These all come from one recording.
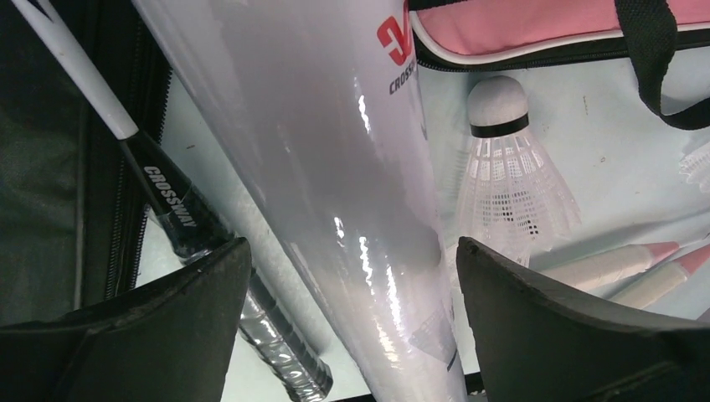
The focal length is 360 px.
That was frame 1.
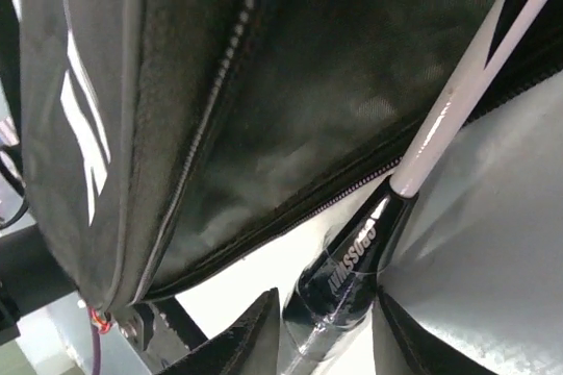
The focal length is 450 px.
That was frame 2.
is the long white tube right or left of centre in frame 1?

left

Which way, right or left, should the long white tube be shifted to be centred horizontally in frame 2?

left

